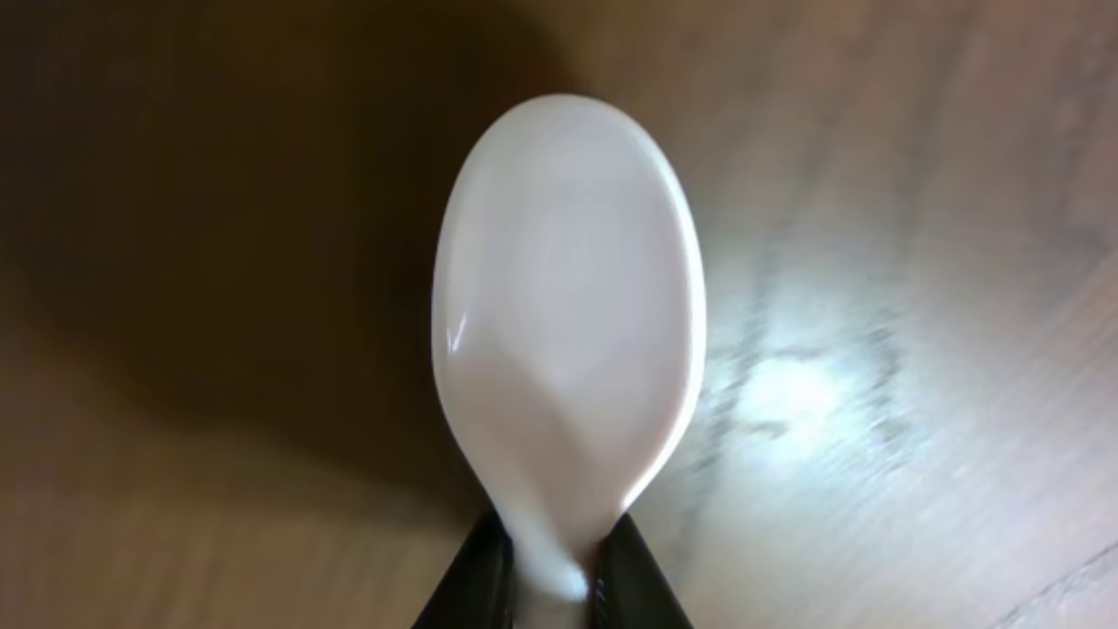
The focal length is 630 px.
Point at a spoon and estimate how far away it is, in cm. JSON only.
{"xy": [567, 281], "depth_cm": 7.5}
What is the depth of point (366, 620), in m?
0.111
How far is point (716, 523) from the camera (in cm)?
10.4
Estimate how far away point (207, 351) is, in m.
0.088
